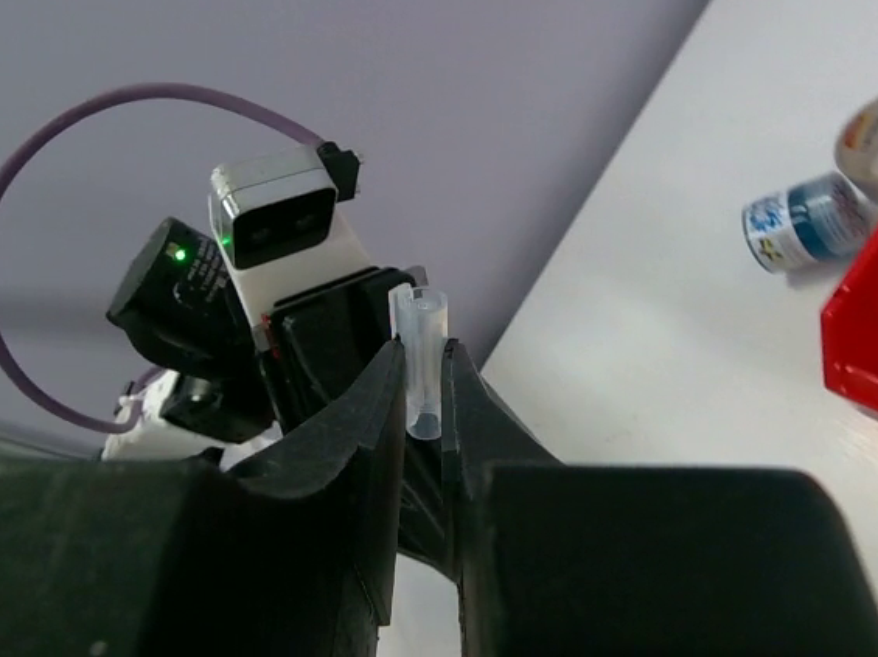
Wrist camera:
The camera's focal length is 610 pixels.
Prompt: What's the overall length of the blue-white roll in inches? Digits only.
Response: 3.8

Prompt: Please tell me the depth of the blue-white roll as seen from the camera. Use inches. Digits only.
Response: 18.4

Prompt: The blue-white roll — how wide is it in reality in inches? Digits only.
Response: 2.5

